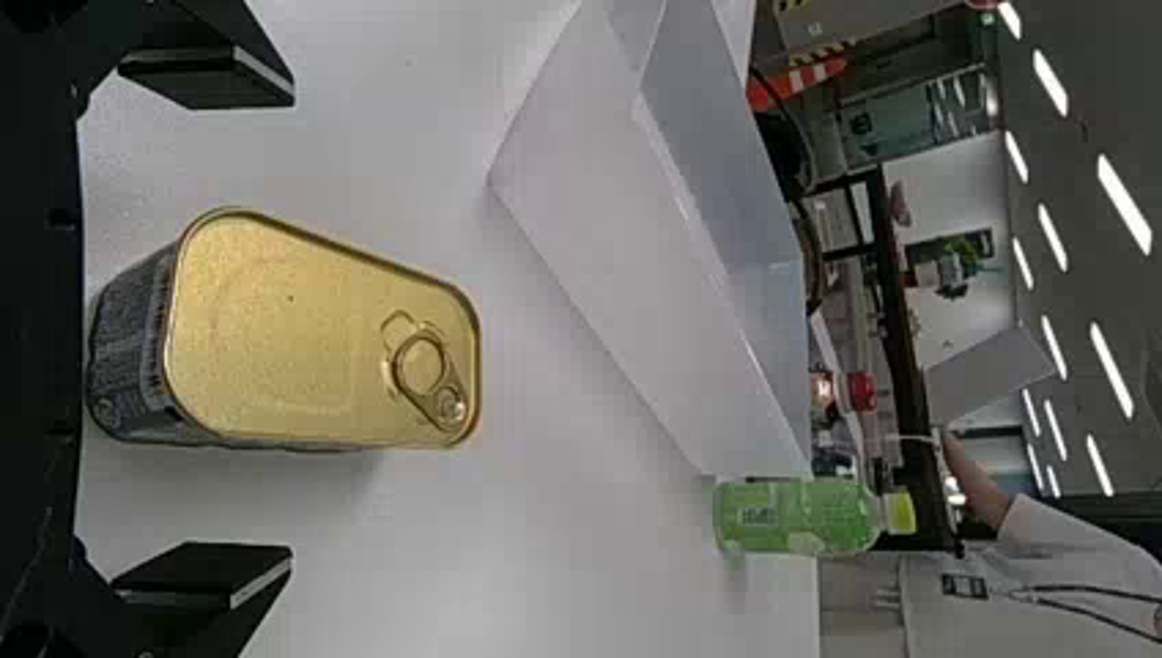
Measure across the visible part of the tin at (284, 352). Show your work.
True size ≈ 5.7 cm
Edge pixels: (279, 447), (291, 226)
Apparent size = √((291 − 279)² + (447 − 226)²) = 221 px
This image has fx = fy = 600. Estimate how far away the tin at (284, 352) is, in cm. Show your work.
Depth = focal length × true size / apparent size = 600 × 5.7 / 221 = 15.5 cm
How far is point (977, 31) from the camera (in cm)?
747.3
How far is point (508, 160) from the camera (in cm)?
31.2
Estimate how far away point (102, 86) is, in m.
0.166
